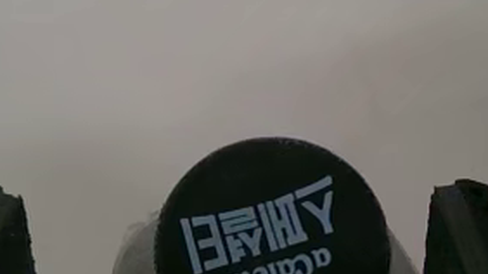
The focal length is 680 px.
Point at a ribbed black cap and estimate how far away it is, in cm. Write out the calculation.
Pixel: (272, 247)
Endpoints: (156, 249), (388, 249)
Apparent size = 388 - 156 = 232 px
True size ~ 3.7 cm
Depth = focal length * true size / apparent size = 680 * 3.7 / 232 = 10.8 cm
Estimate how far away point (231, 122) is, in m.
0.304
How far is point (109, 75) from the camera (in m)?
0.314
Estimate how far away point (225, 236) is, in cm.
11.0
